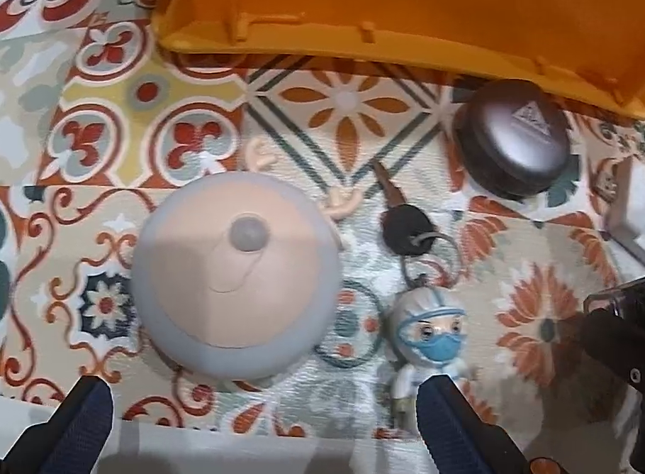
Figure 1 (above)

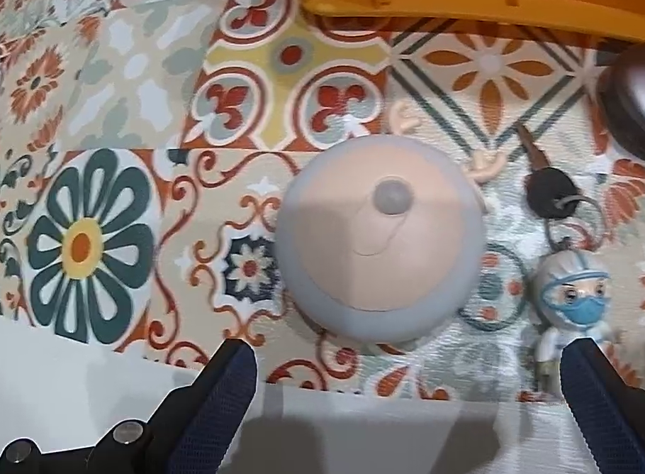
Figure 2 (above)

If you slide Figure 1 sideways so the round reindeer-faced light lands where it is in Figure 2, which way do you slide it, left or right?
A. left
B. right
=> B
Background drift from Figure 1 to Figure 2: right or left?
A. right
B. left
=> A
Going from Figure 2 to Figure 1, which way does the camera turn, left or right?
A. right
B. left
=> A
